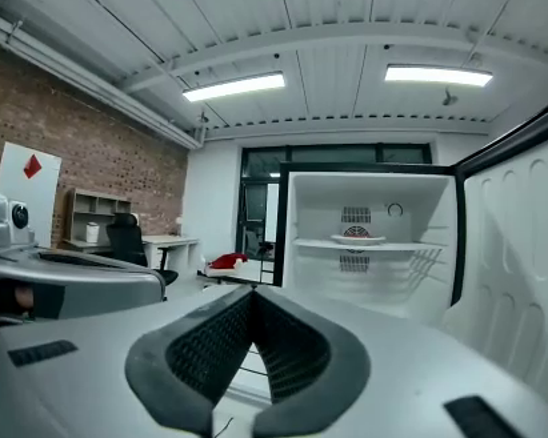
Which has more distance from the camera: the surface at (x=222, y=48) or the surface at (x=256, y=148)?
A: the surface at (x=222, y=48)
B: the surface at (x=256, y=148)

B

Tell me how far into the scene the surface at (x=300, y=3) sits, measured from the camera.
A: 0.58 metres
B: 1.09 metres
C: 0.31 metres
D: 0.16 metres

B

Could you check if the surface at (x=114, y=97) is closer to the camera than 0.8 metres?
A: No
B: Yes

A

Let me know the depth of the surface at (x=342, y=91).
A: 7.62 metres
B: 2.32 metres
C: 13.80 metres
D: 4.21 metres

B

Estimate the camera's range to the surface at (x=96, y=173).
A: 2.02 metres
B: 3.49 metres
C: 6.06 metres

A

